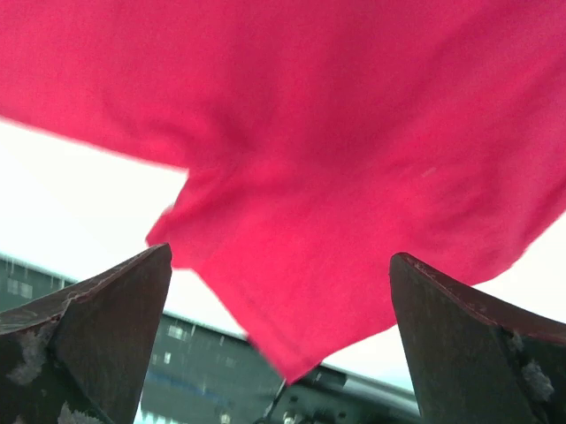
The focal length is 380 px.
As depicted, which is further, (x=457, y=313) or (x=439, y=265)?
(x=439, y=265)

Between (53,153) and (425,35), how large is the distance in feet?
0.723

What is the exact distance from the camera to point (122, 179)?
23.6cm

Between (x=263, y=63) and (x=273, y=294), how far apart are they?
0.147m

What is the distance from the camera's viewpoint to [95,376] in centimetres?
9.1

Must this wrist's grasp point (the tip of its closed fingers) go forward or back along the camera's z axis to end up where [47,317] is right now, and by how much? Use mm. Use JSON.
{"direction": "back", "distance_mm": 72}

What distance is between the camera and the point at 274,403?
30.4cm

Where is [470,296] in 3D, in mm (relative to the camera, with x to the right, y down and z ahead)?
(47, 21, 95)

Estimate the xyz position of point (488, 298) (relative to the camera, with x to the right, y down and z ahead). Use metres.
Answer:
(0.052, 0.022, 0.095)

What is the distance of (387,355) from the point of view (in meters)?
0.277

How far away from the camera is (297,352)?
0.280m

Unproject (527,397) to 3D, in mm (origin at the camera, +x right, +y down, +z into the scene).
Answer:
(42, 32, 64)

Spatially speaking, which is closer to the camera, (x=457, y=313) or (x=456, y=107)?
(x=457, y=313)

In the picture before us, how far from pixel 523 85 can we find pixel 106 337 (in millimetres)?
211

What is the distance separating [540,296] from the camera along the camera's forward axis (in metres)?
0.244

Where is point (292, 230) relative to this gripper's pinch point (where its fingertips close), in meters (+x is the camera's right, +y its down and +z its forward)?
(0.008, -0.006, 0.089)

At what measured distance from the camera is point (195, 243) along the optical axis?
9.68 inches

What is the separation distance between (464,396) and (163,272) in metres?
0.104

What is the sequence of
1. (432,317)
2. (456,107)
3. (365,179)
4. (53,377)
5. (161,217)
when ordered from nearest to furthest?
(53,377), (432,317), (456,107), (365,179), (161,217)

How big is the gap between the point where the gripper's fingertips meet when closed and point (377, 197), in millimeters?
95

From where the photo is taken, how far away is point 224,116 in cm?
21.1

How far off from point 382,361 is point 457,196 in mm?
139

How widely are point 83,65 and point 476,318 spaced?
0.723 feet

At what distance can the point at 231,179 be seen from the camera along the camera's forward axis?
22.8 centimetres

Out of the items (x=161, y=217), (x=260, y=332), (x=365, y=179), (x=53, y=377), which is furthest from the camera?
(x=260, y=332)

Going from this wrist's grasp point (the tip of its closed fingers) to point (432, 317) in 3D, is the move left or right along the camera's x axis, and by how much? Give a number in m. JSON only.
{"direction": "right", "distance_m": 0.043}
